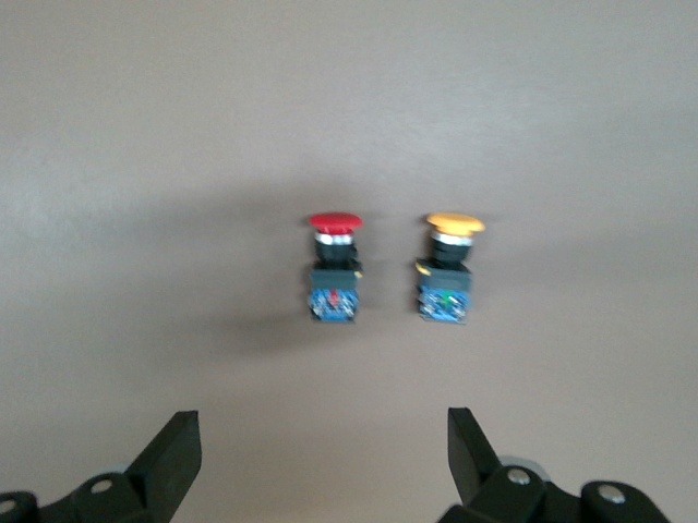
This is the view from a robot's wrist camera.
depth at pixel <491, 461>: 0.115 m
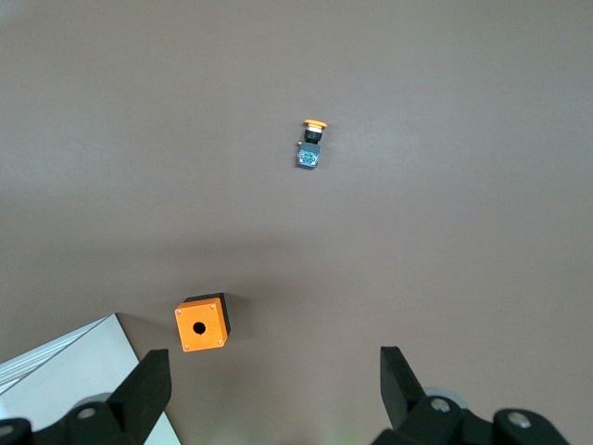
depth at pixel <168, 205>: 0.648 m
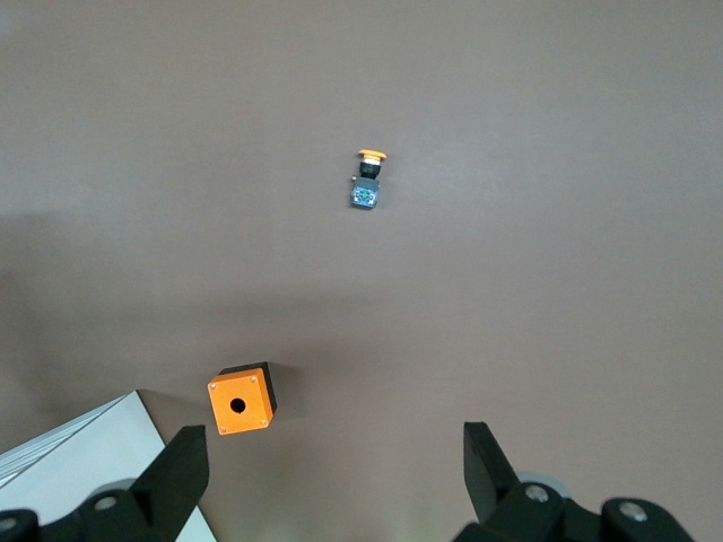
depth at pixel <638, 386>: 0.662 m
